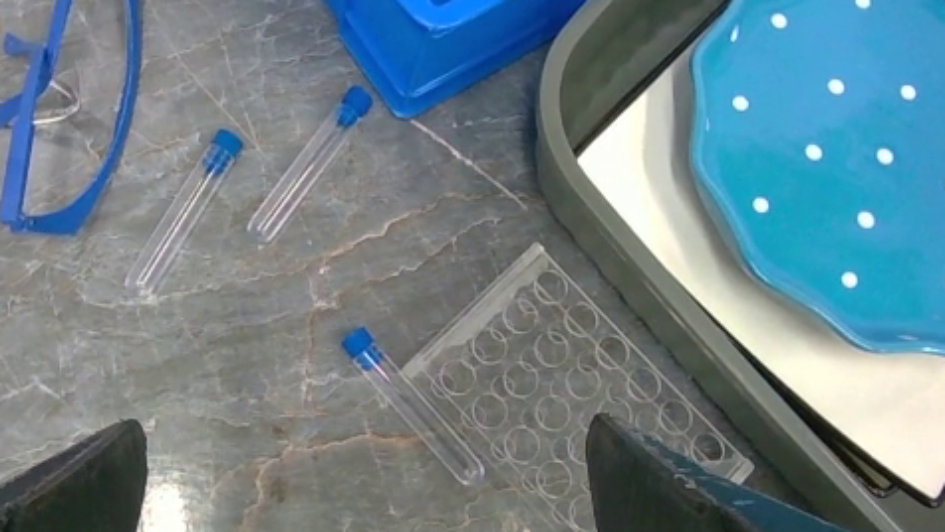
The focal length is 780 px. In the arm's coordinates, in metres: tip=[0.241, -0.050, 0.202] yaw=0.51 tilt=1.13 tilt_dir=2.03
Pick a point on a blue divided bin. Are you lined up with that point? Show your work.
Blue divided bin: pixel (431, 22)
Going straight down, the gripper lands at: (319, 492)
Gap right in the image ≈ 0.035 m
Gap up in the image ≈ 0.169 m
Image right, in the arm's axes = (cos(yaw), sin(yaw)) = (cos(0.51), sin(0.51)) = (0.873, 0.488)
Image up, in the arm's axes = (-sin(yaw), cos(yaw)) = (-0.488, 0.873)
Move = gap right × image right + gap up × image up = 0.035 × (0.873, 0.488) + 0.169 × (-0.488, 0.873) = (-0.052, 0.165) m
Goal = tip + move = (0.241, -0.050) + (-0.052, 0.165) = (0.189, 0.115) m
Distance to move = √((-0.052)² + 0.165²) = 0.173 m
Lined up (within 0.02 m)? 0.173 ≥ 0.02, so no
